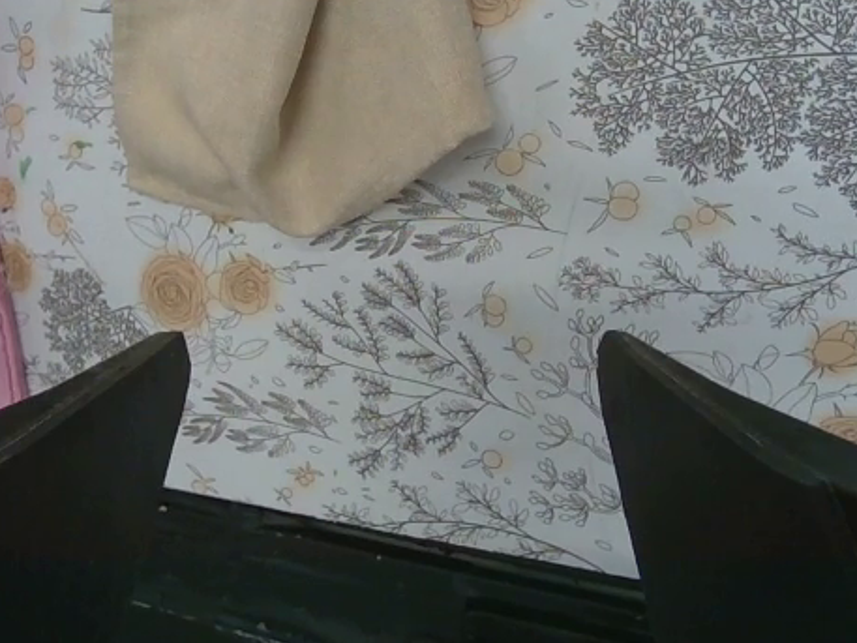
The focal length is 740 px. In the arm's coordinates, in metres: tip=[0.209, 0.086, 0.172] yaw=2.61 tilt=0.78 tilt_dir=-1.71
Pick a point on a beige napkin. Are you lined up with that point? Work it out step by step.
Beige napkin: pixel (297, 75)
Spot straight below the gripper: (536, 239)
Gap right in the picture ≈ -0.095 m
Gap up in the picture ≈ 0.065 m
Picture right, in the arm's axes = (cos(yaw), sin(yaw)) = (cos(2.61), sin(2.61)) = (-0.862, 0.507)
Picture up, in the arm's axes = (-sin(yaw), cos(yaw)) = (-0.507, -0.862)
Move = gap right × picture right + gap up × picture up = -0.095 × (-0.862, 0.507) + 0.065 × (-0.507, -0.862) = (0.049, -0.104) m
Goal = tip + move = (0.209, 0.086) + (0.049, -0.104) = (0.258, -0.018) m
Length of the move = √(0.049² + (-0.104)²) = 0.115 m
Lined up (within 0.02 m)? 0.115 ≥ 0.02, so no
